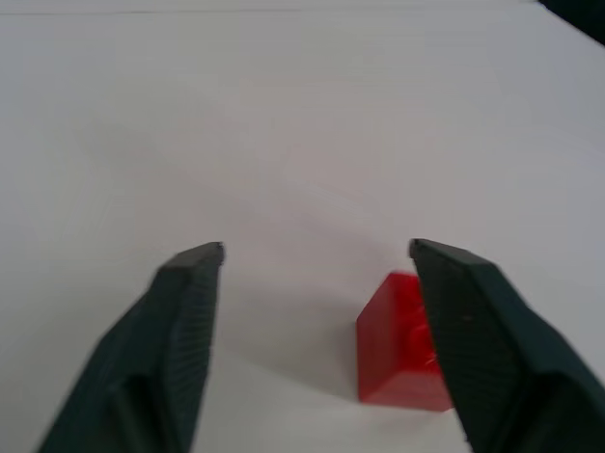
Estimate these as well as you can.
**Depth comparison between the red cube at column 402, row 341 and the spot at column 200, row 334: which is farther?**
the red cube at column 402, row 341

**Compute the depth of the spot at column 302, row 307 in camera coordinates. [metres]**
approximately 0.133 m

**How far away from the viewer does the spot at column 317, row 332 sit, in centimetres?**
approximately 13.1 cm

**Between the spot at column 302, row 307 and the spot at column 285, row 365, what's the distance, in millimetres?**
approximately 21 mm

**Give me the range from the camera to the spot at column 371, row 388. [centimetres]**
approximately 11.2 cm

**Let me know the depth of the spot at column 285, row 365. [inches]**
approximately 4.8 in

